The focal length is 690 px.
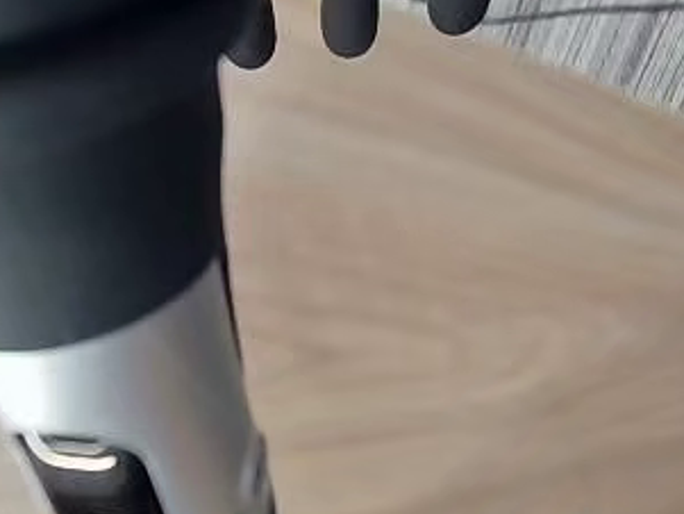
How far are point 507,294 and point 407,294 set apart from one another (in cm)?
5.9

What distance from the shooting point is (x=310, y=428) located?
0.27 meters

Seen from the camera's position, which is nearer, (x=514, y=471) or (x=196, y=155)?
(x=196, y=155)

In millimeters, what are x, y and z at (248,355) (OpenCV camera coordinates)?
(-33, 34, 240)

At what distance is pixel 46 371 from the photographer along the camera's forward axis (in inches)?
2.52

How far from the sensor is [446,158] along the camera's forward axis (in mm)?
269

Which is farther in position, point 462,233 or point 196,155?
point 462,233

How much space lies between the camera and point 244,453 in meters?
0.08

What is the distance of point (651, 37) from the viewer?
751 mm

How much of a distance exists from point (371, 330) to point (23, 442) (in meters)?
0.21

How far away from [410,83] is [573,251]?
0.436ft

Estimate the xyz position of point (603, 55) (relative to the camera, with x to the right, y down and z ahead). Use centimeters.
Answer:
(28.5, -22.4, 79.1)

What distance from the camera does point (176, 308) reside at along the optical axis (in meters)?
0.07

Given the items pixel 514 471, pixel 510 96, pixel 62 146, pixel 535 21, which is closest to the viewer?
pixel 62 146

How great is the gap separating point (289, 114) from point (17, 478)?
0.453 ft

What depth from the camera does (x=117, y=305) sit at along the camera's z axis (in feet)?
0.21

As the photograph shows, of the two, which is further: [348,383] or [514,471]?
[514,471]

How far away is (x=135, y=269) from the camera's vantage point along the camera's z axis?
6.3 cm

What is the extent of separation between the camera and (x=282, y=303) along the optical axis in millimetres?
243

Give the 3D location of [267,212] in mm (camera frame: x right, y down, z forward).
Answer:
(-25, -15, 227)

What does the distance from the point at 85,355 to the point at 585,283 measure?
31.4 cm

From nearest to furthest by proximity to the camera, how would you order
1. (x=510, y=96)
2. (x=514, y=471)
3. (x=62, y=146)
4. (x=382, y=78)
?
1. (x=62, y=146)
2. (x=382, y=78)
3. (x=510, y=96)
4. (x=514, y=471)

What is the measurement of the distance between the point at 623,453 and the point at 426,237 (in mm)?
218
